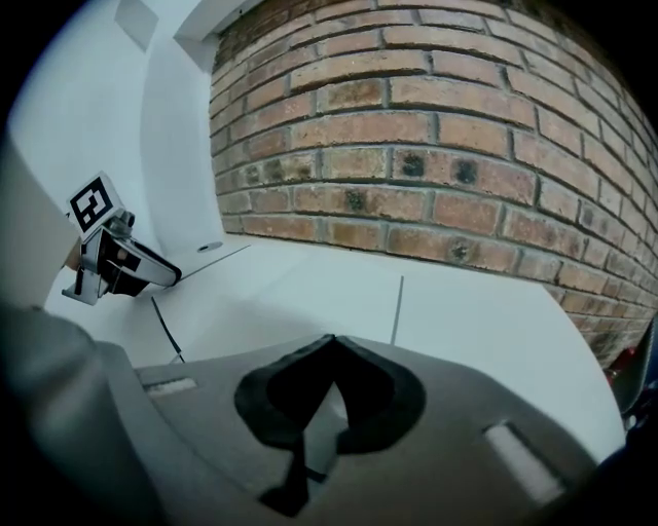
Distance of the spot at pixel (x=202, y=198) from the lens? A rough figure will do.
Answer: 36cm.
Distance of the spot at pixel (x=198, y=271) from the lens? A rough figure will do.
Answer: 23cm.
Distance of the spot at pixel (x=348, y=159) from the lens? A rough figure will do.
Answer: 23cm.
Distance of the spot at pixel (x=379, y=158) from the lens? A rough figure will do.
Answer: 21cm.
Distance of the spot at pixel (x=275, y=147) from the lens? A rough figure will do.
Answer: 26cm.
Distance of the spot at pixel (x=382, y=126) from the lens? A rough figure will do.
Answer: 18cm.
